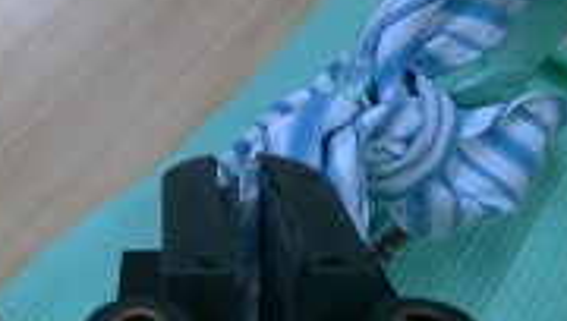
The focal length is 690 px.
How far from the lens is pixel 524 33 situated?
14.4 cm

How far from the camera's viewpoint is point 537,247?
0.20m

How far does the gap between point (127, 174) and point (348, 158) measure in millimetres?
119

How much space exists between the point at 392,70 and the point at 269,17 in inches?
5.16

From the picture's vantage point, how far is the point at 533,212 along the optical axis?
0.20 m

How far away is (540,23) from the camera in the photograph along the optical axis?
0.477ft

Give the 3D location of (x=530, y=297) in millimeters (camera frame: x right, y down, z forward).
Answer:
(63, 36, 190)

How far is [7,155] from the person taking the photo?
20.8 centimetres

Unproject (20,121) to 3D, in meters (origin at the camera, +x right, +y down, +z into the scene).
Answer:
(-0.087, -0.013, 0.216)

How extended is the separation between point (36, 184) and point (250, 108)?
71 mm

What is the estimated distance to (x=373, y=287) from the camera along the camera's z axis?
0.08 metres

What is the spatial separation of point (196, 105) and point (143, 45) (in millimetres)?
33

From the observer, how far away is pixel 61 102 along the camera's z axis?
0.22 m

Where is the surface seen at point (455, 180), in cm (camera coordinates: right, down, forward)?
(3.1, 0.4, 13.5)

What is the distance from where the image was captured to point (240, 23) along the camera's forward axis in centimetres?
24.2

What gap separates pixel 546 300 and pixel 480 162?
0.236 ft

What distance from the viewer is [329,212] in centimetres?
8.7
